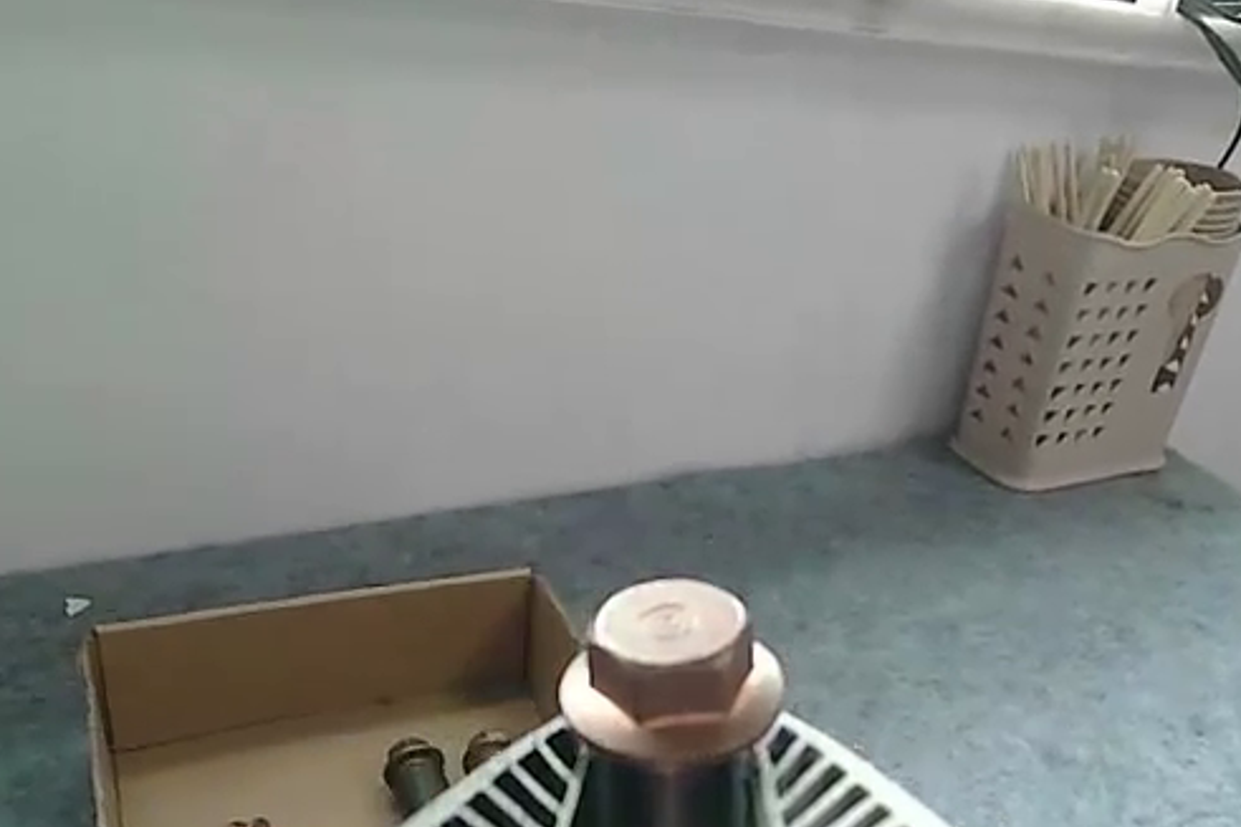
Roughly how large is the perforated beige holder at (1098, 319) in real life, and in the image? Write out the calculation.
Physical span ≈ 15.1 cm
Edges: (1063, 483), (1123, 240)
Span in pixels = √((1123 - 1063)² + (483 - 240)²) = 250 px
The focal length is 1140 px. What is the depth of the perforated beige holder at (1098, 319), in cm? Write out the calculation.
Depth = focal length · physical span / span in pixels = 1140 · 15.1 / 250 = 68.9 cm
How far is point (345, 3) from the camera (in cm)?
42.8
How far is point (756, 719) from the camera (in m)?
0.109
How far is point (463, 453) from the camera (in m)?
0.553
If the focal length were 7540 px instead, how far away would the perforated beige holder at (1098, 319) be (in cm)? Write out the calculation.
Depth = focal length · physical span / span in pixels = 7540 · 15.1 / 250 = 455.4 cm
